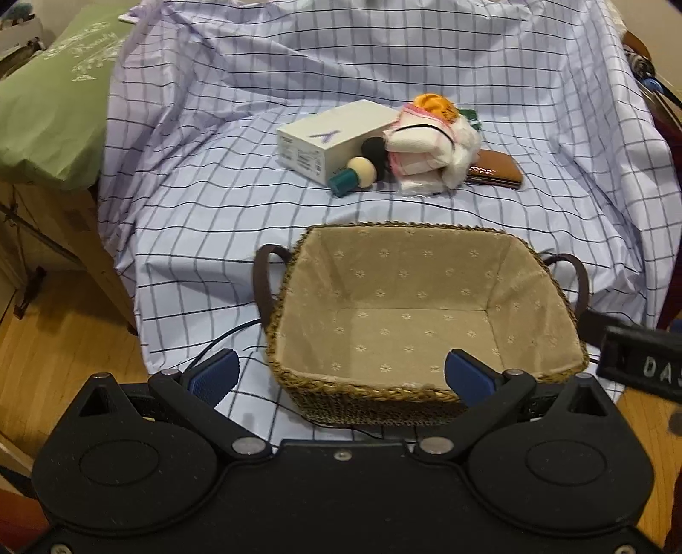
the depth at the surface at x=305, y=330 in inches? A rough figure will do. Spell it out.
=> Ten inches
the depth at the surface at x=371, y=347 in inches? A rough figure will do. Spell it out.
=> Twelve inches
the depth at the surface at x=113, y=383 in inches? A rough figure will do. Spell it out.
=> Three inches
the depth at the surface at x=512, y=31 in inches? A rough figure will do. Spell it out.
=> Sixteen inches
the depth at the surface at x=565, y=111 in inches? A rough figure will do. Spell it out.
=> Seventeen inches
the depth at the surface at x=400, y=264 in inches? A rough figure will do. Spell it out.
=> Thirteen inches
